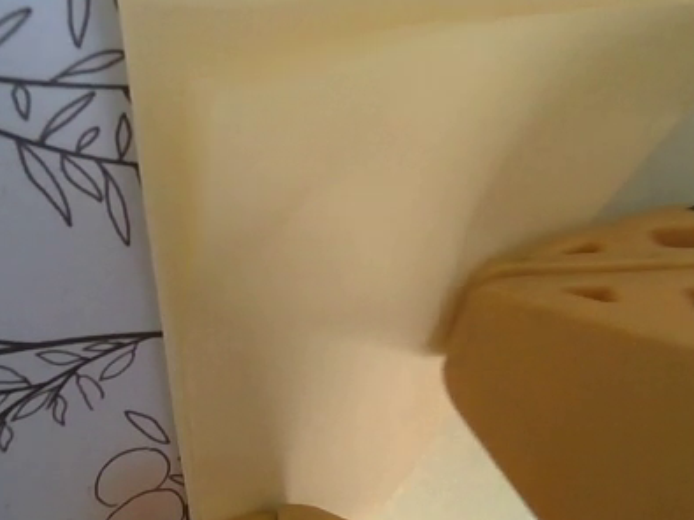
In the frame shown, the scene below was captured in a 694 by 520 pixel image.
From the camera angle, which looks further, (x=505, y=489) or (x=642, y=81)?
(x=505, y=489)

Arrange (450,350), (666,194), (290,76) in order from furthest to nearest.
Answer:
(666,194) → (450,350) → (290,76)

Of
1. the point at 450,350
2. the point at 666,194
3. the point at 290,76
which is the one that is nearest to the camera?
the point at 290,76

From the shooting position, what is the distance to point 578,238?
0.097m

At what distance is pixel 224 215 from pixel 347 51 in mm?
19

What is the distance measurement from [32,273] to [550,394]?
5.4cm

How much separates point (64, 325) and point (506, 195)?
5.6cm

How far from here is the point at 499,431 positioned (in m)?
0.083

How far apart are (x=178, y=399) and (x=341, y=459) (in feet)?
0.092

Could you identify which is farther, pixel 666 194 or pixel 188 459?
pixel 666 194

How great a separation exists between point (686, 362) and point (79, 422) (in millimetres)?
58

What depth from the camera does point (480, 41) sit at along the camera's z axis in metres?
0.077

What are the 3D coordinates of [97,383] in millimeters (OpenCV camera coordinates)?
(-25, 12, 67)

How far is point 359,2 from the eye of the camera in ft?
0.217

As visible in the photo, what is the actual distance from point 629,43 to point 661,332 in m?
0.043

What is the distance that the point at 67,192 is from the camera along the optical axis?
0.190 ft

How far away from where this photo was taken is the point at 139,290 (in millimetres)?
66

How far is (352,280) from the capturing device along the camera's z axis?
79mm

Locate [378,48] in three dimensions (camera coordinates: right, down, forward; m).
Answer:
(0.003, -0.021, 0.069)

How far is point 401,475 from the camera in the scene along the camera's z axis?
10.3cm

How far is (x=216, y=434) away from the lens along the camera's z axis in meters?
0.078

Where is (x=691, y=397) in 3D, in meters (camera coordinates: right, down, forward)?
(0.030, 0.012, 0.065)
